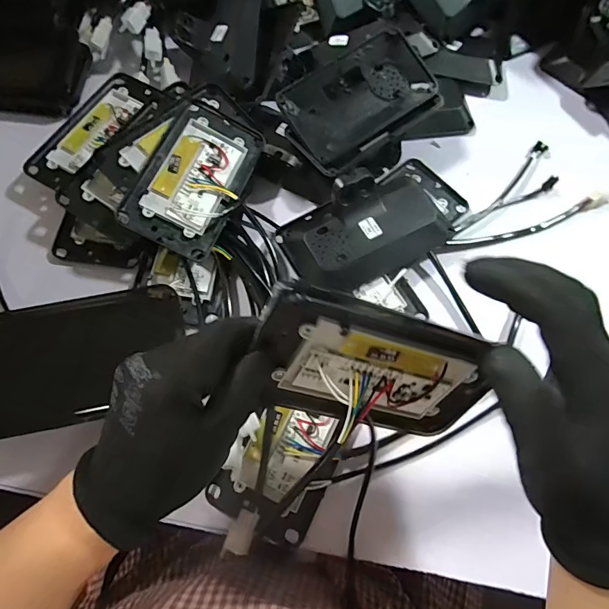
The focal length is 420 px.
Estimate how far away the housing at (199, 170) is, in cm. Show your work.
Edges: (231, 117), (157, 243)
True size ≈ 14.4 cm
Size in pixels = √((231 - 157)² + (243 - 117)²) = 146 px
Depth = focal length × true size / size in pixels = 420 × 14.4 / 146 = 41.4 cm
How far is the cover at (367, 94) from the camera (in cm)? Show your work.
Edges: (293, 144), (419, 57)
True size ≈ 16.0 cm
Size in pixels = √((419 - 293)² + (144 - 57)²) = 153 px
Depth = focal length × true size / size in pixels = 420 × 16.0 / 153 = 43.9 cm
